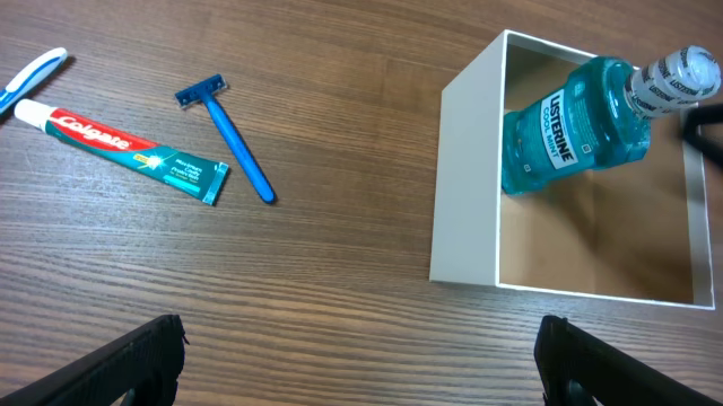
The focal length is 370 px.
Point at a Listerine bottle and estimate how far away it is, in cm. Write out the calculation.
Position in the image: (581, 131)
Endpoints: (590, 60), (621, 164)
Span in pixels = sqrt((621 - 590)^2 + (164 - 60)^2) = 109 px
True span ≈ 7.2 cm
Distance = focal length * true span / span in pixels = 370 * 7.2 / 109 = 24.4 cm
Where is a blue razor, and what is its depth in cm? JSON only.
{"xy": [199, 94], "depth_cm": 29.4}
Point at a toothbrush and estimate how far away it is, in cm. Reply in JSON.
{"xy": [51, 60], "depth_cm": 27.3}
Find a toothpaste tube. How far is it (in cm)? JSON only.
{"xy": [189, 173], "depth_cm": 28.1}
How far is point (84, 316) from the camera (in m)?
0.26
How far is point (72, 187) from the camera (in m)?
0.27
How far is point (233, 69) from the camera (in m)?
0.32
